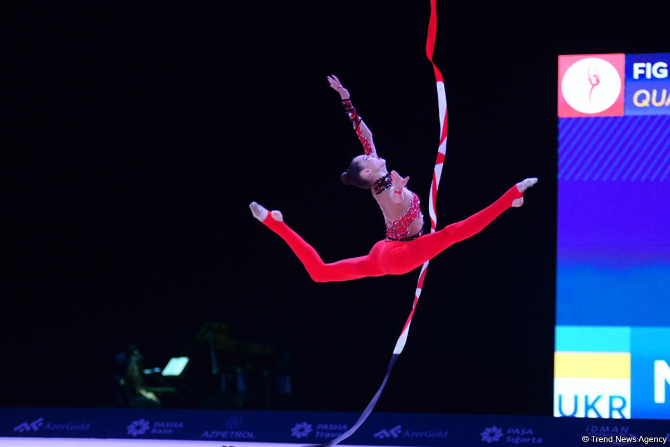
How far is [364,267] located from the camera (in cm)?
868

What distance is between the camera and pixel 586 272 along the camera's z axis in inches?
474

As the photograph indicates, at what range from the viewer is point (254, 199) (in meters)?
13.6

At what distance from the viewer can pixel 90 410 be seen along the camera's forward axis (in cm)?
1348

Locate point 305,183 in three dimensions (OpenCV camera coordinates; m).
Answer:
(-0.26, -0.35, 13.48)

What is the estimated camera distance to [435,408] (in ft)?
41.9

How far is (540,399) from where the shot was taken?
1234 cm

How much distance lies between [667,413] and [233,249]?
4.15 m

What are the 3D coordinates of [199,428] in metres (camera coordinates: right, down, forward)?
(-1.17, 1.76, 13.18)

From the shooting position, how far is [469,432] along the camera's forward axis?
1234cm

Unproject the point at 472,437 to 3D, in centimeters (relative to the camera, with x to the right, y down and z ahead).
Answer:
(110, 172, 1232)

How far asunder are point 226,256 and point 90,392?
5.86 ft

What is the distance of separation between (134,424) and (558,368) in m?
3.82

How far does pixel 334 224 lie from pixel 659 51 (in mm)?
3154

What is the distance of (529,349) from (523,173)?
1.45 metres

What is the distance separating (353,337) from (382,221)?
3.33 ft

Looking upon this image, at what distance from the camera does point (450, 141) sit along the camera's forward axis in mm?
12906

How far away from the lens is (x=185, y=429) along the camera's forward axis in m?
13.2
